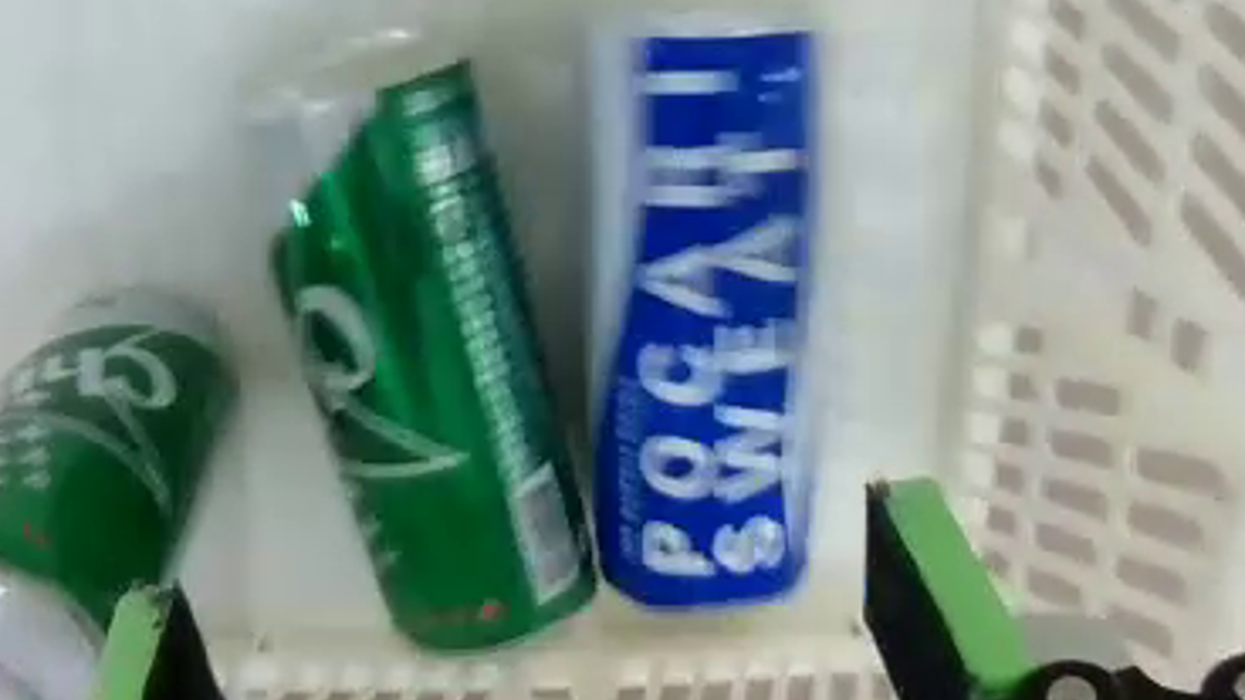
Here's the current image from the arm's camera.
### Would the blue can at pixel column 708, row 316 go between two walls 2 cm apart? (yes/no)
No

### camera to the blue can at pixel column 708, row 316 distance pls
Depth: 22.1 cm.

